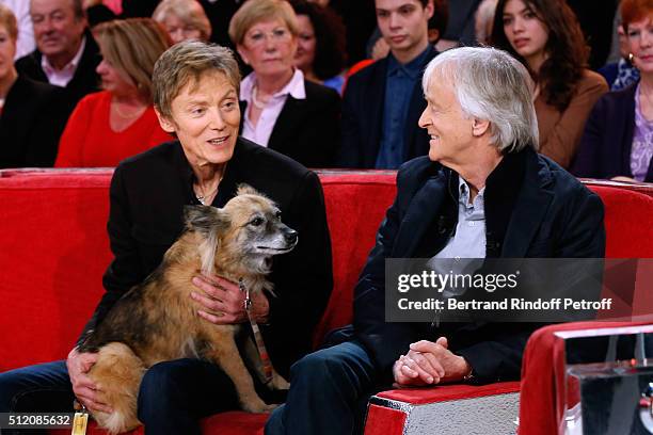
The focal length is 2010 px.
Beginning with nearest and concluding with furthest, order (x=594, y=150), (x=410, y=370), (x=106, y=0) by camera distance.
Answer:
1. (x=410, y=370)
2. (x=594, y=150)
3. (x=106, y=0)

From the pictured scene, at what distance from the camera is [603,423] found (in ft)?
13.9

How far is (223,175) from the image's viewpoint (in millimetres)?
6256

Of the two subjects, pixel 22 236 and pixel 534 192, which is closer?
pixel 534 192

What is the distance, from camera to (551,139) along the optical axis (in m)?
8.35

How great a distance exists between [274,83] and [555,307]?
4404 millimetres

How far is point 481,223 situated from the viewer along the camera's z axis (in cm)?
563

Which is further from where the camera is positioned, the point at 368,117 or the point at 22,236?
the point at 368,117

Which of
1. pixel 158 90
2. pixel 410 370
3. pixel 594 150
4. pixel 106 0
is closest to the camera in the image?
pixel 410 370

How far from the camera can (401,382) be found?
5.27 metres

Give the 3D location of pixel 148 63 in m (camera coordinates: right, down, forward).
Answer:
(-0.80, -0.69, 9.04)

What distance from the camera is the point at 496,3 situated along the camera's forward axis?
9.07m

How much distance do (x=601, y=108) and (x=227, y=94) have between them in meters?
2.41

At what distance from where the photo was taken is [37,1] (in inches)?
466

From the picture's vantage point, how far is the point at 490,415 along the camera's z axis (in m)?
5.02

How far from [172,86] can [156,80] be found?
104mm

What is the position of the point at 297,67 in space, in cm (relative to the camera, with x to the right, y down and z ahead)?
(-15, -79, 1057)

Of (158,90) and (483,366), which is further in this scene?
(158,90)

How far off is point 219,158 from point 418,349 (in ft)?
3.81

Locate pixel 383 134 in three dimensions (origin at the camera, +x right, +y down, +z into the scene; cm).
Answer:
(26, -37, 903)

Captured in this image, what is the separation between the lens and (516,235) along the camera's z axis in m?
5.34

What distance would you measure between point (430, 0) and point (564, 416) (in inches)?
210

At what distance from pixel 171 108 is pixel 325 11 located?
4439 mm
